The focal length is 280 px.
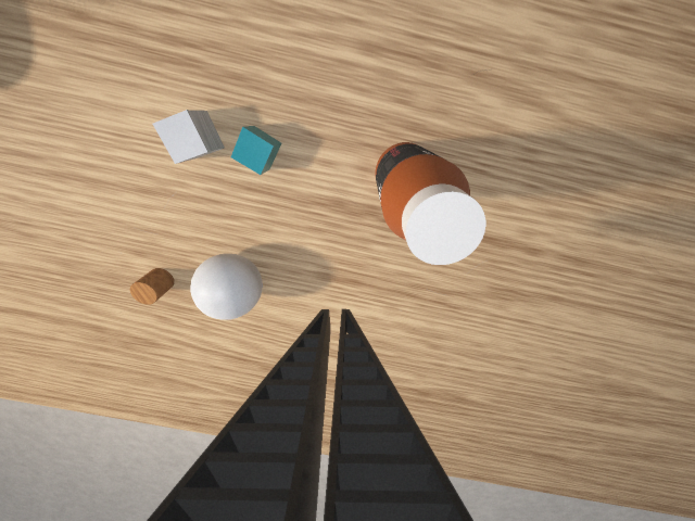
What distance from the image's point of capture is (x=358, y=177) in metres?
0.221

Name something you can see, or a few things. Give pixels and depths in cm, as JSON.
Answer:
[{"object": "cylinder", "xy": [152, 286], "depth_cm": 24.9}, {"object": "ball", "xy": [226, 287], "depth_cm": 21.4}, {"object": "bottle", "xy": [434, 210], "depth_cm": 10.4}, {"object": "cube", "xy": [255, 149], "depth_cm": 19.3}]

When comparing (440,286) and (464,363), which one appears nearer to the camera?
(440,286)

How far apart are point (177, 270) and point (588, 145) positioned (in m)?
0.358

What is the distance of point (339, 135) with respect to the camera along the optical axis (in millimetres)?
208

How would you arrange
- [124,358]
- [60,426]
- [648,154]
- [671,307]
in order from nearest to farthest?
[648,154] → [671,307] → [124,358] → [60,426]

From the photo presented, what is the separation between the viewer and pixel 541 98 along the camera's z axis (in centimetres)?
19.1

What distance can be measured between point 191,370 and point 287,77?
32.9cm

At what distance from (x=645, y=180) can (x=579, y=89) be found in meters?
0.092

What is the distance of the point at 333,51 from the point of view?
18.4cm

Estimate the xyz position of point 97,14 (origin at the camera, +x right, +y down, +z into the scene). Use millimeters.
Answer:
(-163, -160, 181)

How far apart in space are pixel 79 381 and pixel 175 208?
0.298 metres

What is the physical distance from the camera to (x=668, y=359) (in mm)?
291

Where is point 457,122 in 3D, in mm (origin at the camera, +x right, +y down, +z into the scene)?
(79, -99, 200)

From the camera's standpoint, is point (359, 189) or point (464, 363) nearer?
point (359, 189)

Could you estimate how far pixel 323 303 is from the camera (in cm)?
27.9

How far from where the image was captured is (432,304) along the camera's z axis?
0.897 feet

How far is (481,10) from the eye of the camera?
0.562 ft
